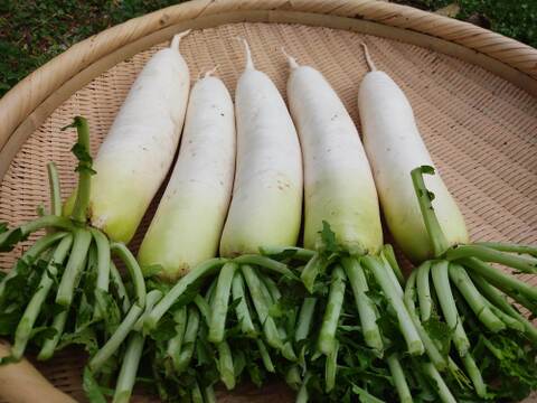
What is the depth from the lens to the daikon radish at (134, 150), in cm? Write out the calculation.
Edges: (189, 31), (92, 225)
Actual span across the view ≈ 27.8 cm
Apparent span = √((189 - 92)² + (225 - 31)²) = 217 px
Focal length ≈ 400 px
Depth = focal length · actual span / apparent span = 400 · 27.8 / 217 = 51.2 cm
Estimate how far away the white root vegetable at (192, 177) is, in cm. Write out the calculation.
Edges: (226, 86), (162, 278)
Actual span across the view ≈ 21.8 cm
Apparent span = √((226 - 162)² + (278 - 86)²) = 202 px
Depth = focal length · actual span / apparent span = 400 · 21.8 / 202 = 43.2 cm
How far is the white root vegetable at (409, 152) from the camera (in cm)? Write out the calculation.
Edges: (361, 42), (457, 244)
Actual span across the view ≈ 26.2 cm
Apparent span = √((457 - 361)² + (244 - 42)²) = 224 px
Depth = focal length · actual span / apparent span = 400 · 26.2 / 224 = 46.8 cm
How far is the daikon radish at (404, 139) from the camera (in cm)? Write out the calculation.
Edges: (362, 42), (456, 244)
Actual span across the view ≈ 26.1 cm
Apparent span = √((456 - 362)² + (244 - 42)²) = 223 px
Depth = focal length · actual span / apparent span = 400 · 26.1 / 223 = 46.8 cm
